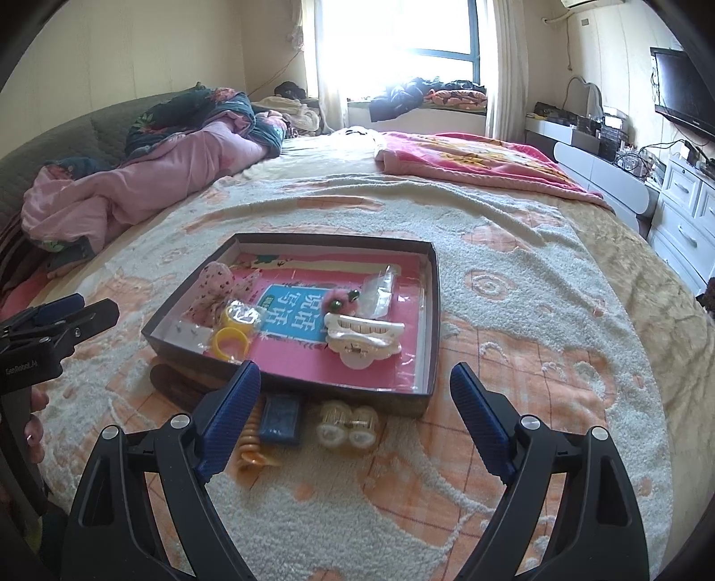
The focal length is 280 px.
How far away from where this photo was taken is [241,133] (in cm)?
97.2

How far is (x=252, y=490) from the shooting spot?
15.2cm

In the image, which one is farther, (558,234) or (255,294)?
(558,234)

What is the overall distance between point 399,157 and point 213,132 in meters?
0.661

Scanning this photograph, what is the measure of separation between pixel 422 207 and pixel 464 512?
1.693ft

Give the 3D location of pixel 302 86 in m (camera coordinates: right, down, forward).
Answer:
(-0.516, -2.041, 2.111)

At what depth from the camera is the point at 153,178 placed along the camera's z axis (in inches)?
24.94

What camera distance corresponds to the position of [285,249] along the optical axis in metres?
0.401

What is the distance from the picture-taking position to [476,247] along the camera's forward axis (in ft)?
1.301

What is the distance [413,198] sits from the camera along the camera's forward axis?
557 mm

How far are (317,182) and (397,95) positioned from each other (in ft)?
7.302

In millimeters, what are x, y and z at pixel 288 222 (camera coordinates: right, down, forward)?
(-128, -137, 510)

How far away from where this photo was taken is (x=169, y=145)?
26.17 inches

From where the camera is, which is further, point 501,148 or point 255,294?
point 501,148

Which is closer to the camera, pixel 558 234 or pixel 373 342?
pixel 373 342

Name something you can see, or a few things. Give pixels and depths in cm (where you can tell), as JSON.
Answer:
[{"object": "orange coil", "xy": [250, 439], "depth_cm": 17.7}, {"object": "shallow dark box", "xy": [430, 308]}, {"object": "bag", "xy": [233, 342], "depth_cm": 25.3}, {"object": "pink pompom", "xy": [341, 301], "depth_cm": 27.2}]

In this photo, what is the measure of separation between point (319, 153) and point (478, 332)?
1040 millimetres

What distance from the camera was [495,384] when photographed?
21.5 cm
